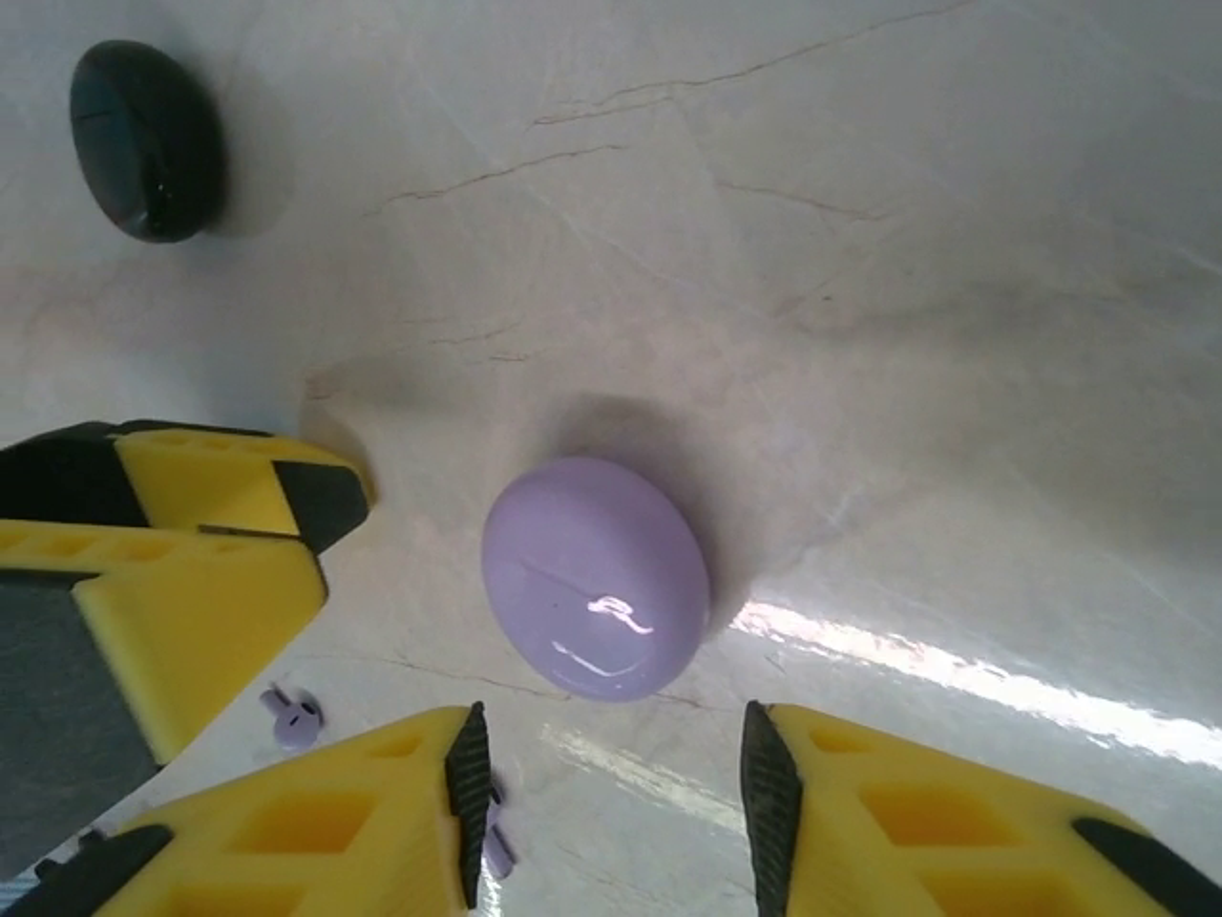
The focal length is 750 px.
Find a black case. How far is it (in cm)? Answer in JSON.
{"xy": [149, 138], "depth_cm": 18.5}
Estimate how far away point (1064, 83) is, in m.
0.09
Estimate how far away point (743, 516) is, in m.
0.14
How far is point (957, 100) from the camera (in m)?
0.10
